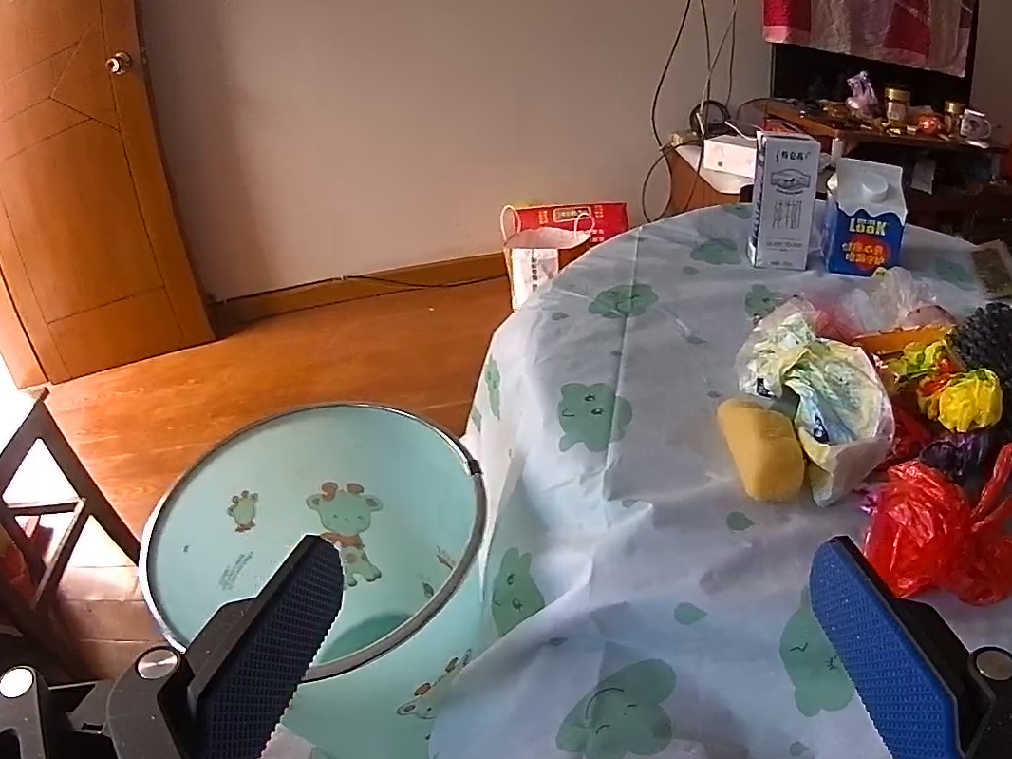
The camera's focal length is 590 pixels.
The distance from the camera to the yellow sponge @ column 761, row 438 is 29.5 centimetres.
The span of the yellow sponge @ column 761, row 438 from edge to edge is 3.6 centimetres.
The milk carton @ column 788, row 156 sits 48.7 centimetres from the camera.
